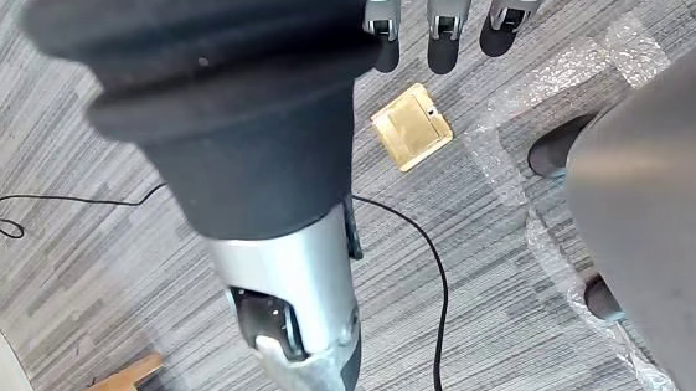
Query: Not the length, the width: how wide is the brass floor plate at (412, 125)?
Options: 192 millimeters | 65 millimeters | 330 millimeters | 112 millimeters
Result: 112 millimeters
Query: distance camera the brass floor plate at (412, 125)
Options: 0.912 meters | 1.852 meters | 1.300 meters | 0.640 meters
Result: 0.640 meters
